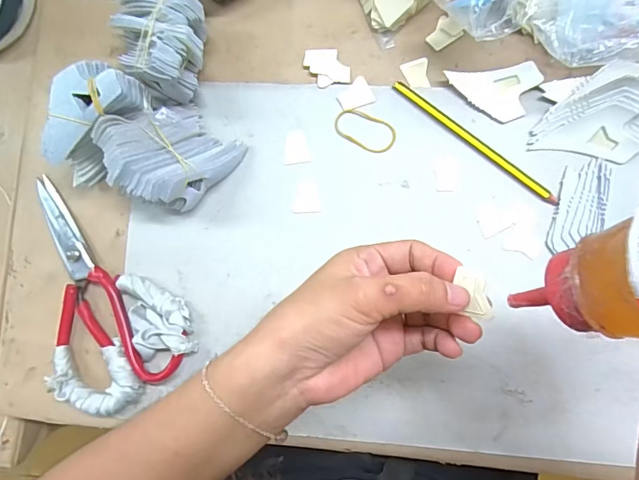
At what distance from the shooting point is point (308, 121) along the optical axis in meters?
0.394

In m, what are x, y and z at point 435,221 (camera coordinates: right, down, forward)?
(0.099, -0.016, 0.381)

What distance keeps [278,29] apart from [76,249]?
10.58 inches

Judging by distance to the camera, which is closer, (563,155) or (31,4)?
(563,155)

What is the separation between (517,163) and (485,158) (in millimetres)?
28

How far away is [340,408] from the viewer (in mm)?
375

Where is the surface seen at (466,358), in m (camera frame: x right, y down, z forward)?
(0.121, 0.097, 0.367)

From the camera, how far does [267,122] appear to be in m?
0.399

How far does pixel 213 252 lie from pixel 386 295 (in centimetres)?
21.2

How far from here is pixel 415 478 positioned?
35.6 cm

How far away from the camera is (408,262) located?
0.856 feet

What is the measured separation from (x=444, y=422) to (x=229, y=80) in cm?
35.0

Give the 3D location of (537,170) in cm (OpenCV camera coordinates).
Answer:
(18.3, -5.9, 37.5)

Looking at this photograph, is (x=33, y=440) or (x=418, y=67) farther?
(x=33, y=440)

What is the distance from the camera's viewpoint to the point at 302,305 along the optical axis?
227 millimetres

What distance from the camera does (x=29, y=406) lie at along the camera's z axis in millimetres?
396

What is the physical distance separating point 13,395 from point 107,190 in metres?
0.200

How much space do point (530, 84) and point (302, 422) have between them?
343 mm

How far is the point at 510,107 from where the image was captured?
377 mm

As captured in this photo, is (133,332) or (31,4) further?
(31,4)

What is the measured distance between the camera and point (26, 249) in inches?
16.10
